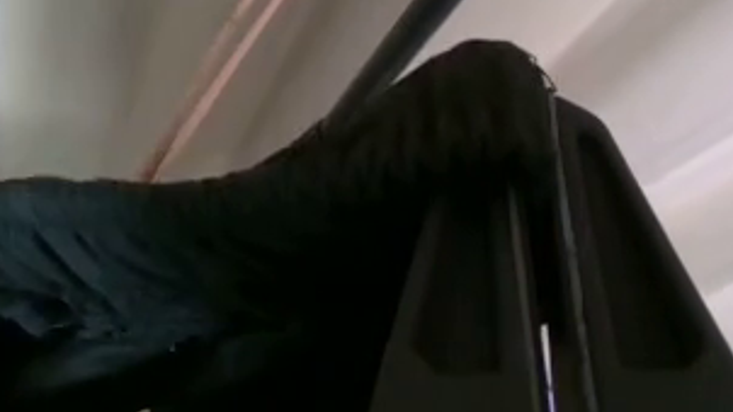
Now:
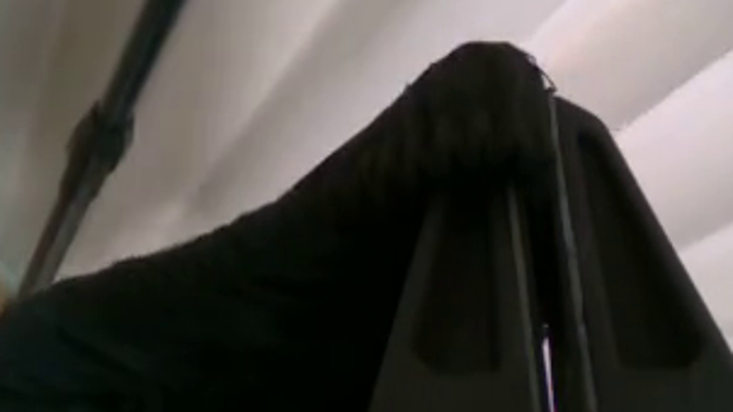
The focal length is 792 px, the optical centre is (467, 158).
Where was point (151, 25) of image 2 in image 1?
[392, 57]
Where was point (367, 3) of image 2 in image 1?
[580, 70]
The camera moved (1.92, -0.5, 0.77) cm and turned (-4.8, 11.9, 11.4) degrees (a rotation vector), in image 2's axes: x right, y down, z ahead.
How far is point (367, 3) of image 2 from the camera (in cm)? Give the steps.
Match in image 1: (580, 70)
Lens distortion: small
With the camera's turn undone = (580, 70) rotated by (4.8, -11.9, -11.4) degrees = (390, -2)
Disparity in x = 390 − 367 = 23 px
Pixels from centre = 390 − 467 = -77 px
Depth = (focal length × move right − pixels from centre × move ahead) ÷ disparity = (792 × 1.92 − (-77) × 0.77) ÷ 23 = (1520.64 − (-59.29)) ÷ 23 = 1579.93 ÷ 23 = 68.7 cm
